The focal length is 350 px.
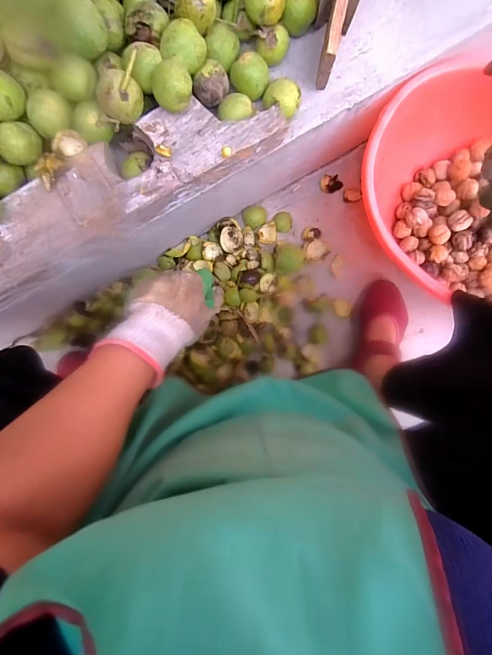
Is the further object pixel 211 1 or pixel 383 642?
pixel 211 1

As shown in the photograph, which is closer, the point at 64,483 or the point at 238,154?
the point at 64,483

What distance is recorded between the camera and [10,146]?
1.229ft

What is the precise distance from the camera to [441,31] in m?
0.461

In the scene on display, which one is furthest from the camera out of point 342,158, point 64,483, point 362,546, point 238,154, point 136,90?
point 342,158

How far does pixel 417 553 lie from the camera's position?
5.62 inches

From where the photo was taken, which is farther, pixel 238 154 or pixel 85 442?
pixel 238 154

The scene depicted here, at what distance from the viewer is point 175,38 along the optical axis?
1.201 feet

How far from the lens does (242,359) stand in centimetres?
64.4

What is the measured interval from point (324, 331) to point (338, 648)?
1.787 ft

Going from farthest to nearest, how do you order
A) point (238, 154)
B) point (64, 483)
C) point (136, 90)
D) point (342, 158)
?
1. point (342, 158)
2. point (238, 154)
3. point (136, 90)
4. point (64, 483)

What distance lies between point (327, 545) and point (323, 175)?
0.618 metres

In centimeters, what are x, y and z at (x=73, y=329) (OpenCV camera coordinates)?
(-31.1, 0.4, 64.2)

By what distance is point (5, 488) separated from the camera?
0.220 metres

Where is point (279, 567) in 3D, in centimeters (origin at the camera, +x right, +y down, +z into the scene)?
(1.4, 9.9, 14.2)

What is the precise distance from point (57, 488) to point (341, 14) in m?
0.518

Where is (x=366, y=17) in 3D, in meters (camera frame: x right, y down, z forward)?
(0.152, -0.390, 0.451)

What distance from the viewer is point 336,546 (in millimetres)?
151

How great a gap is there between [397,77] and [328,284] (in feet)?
1.031

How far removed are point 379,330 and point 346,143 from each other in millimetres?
333

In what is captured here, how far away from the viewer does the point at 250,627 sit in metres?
0.121

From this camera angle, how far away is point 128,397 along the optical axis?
12.07 inches

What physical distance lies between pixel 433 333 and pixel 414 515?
56.7 centimetres
